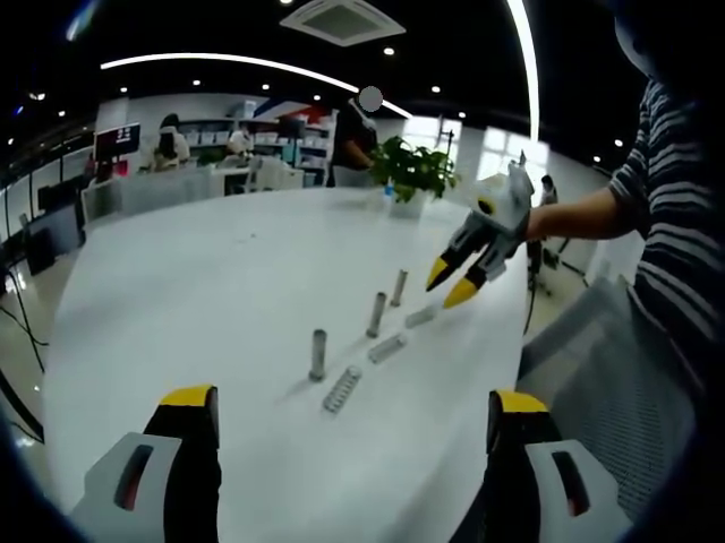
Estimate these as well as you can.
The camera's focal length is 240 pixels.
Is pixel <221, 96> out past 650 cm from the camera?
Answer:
no
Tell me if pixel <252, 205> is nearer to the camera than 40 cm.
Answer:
no
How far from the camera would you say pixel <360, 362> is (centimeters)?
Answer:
Approximately 24.8 cm.
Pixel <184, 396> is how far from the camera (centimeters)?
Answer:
It's 7.2 cm away.
